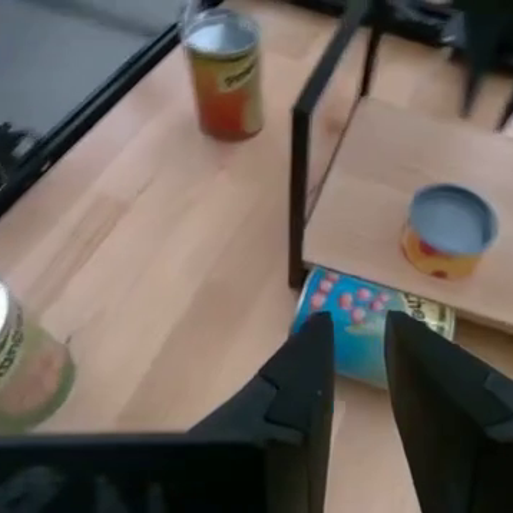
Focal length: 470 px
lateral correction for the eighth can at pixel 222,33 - left
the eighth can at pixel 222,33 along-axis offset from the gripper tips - 34.1 cm
